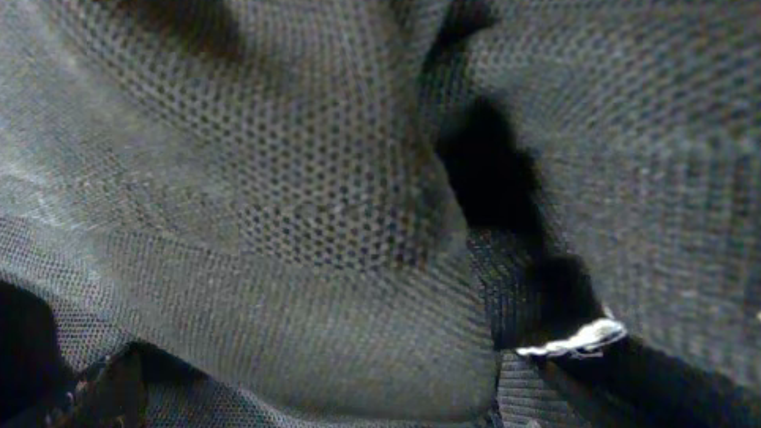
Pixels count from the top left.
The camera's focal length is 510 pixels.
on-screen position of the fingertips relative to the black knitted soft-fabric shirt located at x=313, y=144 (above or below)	below
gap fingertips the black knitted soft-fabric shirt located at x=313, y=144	5 centimetres
